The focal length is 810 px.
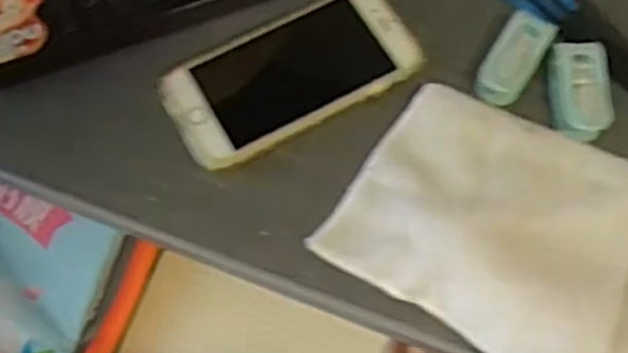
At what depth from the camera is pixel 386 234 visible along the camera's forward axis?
41.5 centimetres

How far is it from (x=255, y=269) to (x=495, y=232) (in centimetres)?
12.3

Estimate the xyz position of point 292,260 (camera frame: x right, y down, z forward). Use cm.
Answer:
(-1.1, 4.3, 42.0)

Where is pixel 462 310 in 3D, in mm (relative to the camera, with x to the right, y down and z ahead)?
(72, 65, 395)

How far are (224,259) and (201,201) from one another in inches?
1.34

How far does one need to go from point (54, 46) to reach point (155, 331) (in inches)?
8.04

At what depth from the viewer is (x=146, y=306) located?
0.56 meters

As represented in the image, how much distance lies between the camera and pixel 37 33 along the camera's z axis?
0.46 metres

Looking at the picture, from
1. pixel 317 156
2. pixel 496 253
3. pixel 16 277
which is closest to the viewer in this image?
pixel 496 253

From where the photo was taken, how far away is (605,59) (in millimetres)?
439

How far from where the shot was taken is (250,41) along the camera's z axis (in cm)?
46.8

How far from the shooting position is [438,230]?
40.5 cm

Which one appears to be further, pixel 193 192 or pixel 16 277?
pixel 16 277

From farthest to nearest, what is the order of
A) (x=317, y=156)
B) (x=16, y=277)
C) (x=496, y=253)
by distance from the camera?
1. (x=16, y=277)
2. (x=317, y=156)
3. (x=496, y=253)

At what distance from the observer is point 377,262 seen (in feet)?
1.35

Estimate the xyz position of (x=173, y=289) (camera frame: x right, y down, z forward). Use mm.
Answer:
(-96, 77, 560)

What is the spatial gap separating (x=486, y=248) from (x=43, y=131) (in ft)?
0.81

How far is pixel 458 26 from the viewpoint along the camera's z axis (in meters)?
0.47

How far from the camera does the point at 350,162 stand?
1.441ft

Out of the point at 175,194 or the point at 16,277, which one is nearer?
the point at 175,194

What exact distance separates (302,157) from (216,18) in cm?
10.0

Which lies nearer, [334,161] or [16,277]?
[334,161]

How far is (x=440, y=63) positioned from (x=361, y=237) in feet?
0.38
